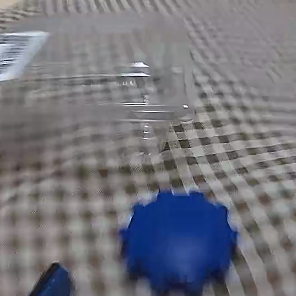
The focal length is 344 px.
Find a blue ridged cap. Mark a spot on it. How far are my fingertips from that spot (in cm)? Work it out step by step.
Where the fingertips would meet: pixel (188, 266), depth ≈ 13.1 cm
Blue ridged cap: pixel (179, 245), depth ≈ 14.4 cm
Ahead = object depth − fingertip depth = 14.4 − 13.1 = 1.3 cm
Right of the fingertips ≈ -0.4 cm
Down from the fingertips ≈ -0.6 cm
Distance = √(ahead² + right² + down²) = √(1.3² + (-0.4)² + (-0.6)²) = 1.5 cm
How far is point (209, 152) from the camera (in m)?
0.202
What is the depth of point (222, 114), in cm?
22.7
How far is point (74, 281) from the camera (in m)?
0.143
